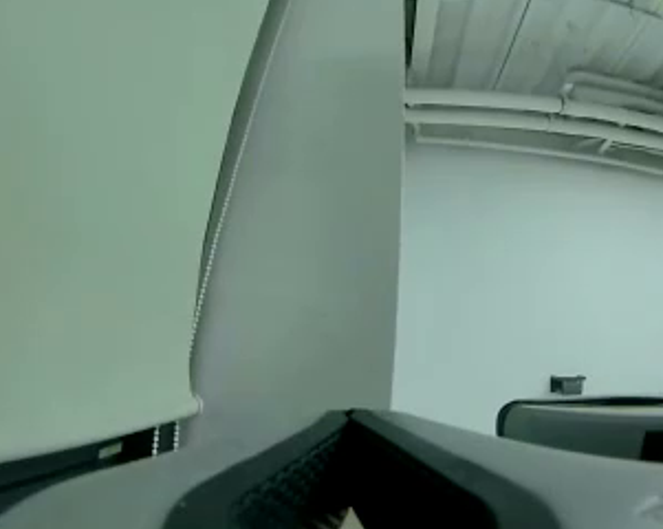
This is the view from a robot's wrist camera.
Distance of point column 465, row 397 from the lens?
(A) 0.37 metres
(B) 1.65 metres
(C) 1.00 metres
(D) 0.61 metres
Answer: B
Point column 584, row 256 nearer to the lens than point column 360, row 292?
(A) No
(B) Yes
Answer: A
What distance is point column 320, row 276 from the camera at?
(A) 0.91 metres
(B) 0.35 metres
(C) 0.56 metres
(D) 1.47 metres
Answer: B
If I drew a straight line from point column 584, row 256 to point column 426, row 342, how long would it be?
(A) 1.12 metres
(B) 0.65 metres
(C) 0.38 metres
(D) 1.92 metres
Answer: A
